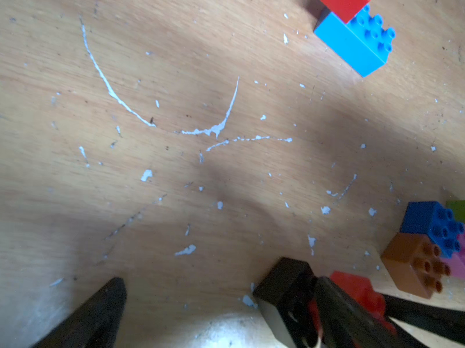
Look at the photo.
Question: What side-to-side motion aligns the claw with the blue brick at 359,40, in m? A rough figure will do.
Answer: right 0.12

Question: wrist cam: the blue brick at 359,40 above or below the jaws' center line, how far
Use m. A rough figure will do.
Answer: up 0.11

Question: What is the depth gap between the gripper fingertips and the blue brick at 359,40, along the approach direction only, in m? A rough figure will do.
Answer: 0.13

